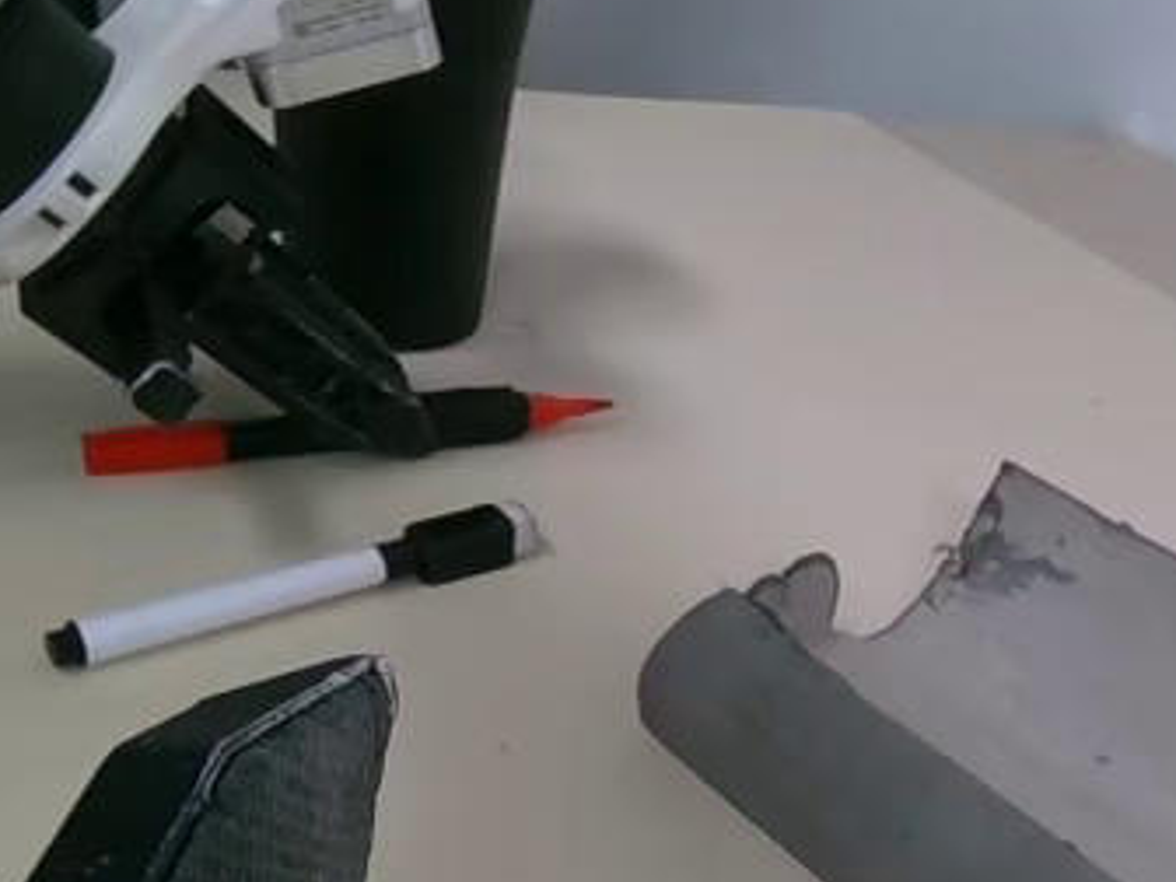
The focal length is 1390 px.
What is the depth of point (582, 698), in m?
0.292
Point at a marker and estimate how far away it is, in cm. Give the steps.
Pixel: (467, 544)
Edge pixels: (45, 649), (537, 526)
Span in pixels = sqrt((537 - 45)^2 + (649 - 526)^2) = 507 px
Physical span ≈ 11.3 cm
Depth = focal length * physical span / span in pixels = 1390 * 11.3 / 507 = 31.0 cm
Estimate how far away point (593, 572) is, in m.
0.336
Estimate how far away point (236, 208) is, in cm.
32.2
